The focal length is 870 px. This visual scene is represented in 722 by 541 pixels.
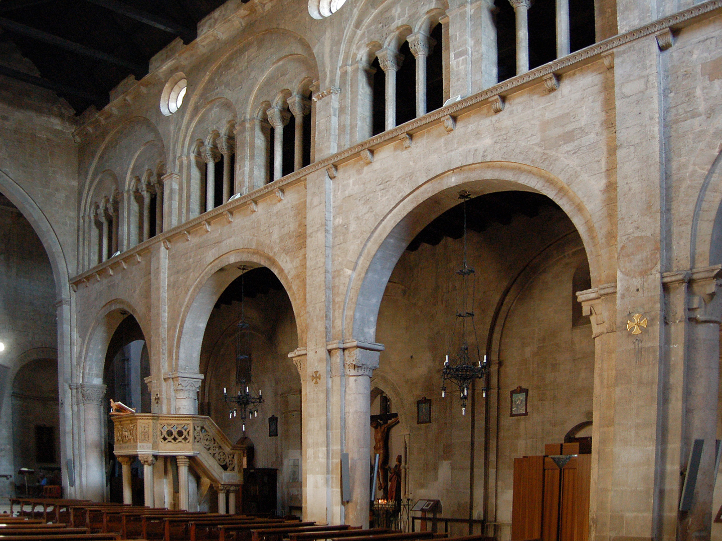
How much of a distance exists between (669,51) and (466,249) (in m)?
7.66

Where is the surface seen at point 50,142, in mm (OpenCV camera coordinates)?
(-8674, -3583, 24248)

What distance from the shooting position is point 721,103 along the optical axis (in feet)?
33.9

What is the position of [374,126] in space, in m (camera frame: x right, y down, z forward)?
(0.31, -3.25, 19.72)

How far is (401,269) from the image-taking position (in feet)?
66.4

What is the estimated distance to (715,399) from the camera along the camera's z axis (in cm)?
989

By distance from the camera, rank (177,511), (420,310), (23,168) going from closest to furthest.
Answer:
(177,511)
(420,310)
(23,168)

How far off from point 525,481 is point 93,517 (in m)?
7.59

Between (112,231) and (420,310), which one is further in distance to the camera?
(112,231)

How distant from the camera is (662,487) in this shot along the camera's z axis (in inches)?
385

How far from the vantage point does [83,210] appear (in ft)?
79.0

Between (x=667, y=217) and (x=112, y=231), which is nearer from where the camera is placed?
(x=667, y=217)

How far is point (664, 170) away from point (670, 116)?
0.73 metres

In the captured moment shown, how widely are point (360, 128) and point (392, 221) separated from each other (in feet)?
6.96

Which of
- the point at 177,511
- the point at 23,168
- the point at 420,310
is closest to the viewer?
the point at 177,511

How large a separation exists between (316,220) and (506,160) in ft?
13.5

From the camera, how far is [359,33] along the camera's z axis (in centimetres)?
1566

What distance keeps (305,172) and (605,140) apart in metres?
6.19

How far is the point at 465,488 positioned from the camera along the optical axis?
1749 centimetres

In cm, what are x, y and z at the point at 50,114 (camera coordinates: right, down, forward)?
(-870, -438, 2433)

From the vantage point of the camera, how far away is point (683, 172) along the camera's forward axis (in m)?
10.4

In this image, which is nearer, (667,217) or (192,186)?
(667,217)

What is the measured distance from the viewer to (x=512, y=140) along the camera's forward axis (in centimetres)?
1264
